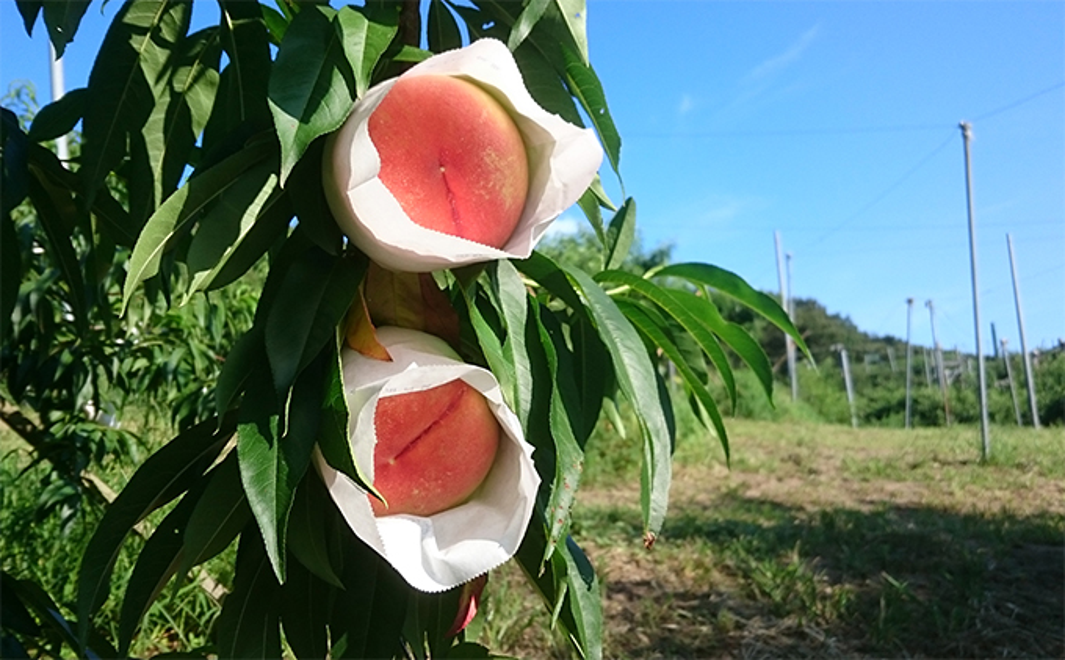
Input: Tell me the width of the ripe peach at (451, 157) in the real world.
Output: 3.4 inches
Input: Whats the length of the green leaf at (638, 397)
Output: 4.9 inches
